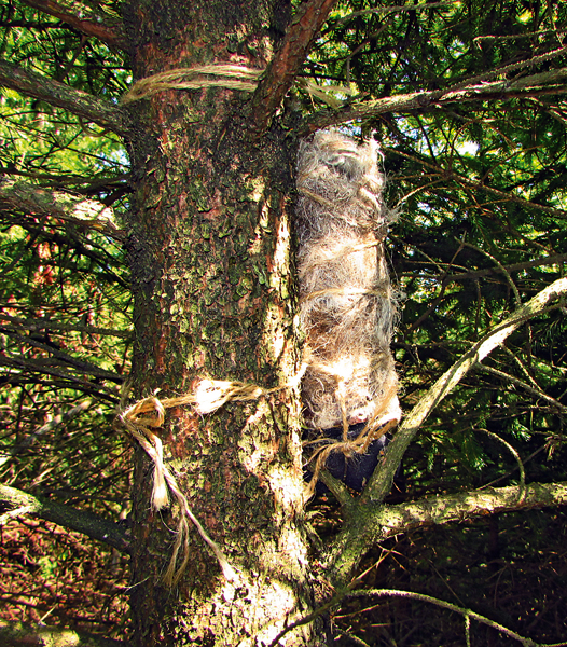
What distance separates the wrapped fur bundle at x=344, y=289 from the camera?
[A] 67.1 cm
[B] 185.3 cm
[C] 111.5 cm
A
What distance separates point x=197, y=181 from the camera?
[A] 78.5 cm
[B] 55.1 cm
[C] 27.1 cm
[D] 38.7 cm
B
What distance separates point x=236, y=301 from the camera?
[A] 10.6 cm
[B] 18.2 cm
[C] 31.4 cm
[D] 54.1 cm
D
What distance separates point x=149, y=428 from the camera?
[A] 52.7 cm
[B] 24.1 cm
A
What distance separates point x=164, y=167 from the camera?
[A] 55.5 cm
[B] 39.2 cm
A
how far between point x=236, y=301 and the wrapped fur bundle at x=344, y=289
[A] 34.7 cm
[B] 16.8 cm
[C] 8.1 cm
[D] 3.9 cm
B
